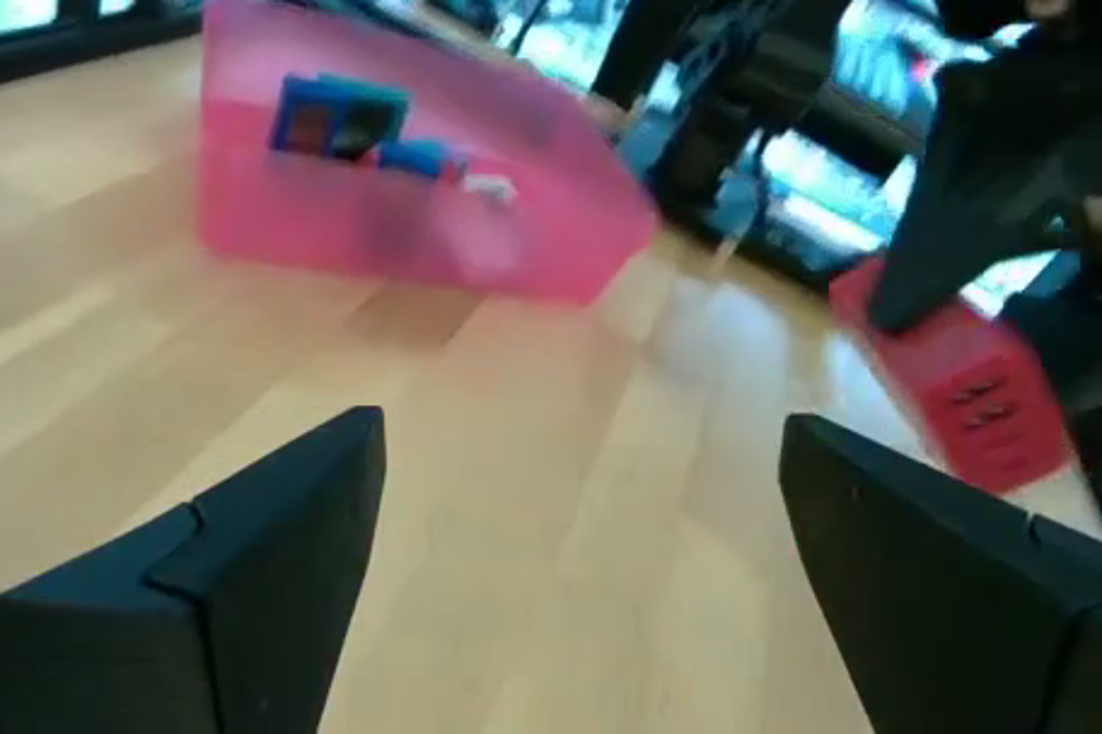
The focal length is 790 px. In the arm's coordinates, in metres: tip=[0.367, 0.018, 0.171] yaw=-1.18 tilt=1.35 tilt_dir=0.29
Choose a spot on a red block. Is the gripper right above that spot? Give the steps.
Red block: at (960, 363)
Where the gripper would land: below the image
Error right in the image ≈ 0.110 m
Error up in the image ≈ 0.071 m
Image right, in the arm's axes = (cos(yaw), sin(yaw)) = (cos(-1.18), sin(-1.18)) = (0.381, -0.925)
Image up, in the arm's axes = (-sin(yaw), cos(yaw)) = (0.925, 0.381)
Move = error right × image right + error up × image up = 0.110 × (0.381, -0.925) + 0.071 × (0.925, 0.381) = (0.108, -0.075) m
Goal = tip + move = (0.367, 0.018) + (0.108, -0.075) = (0.475, -0.057) m
Length of the move = √(0.108² + (-0.075)²) = 0.131 m
Lined up (within 0.02 m)? 0.131 ≥ 0.02, so no
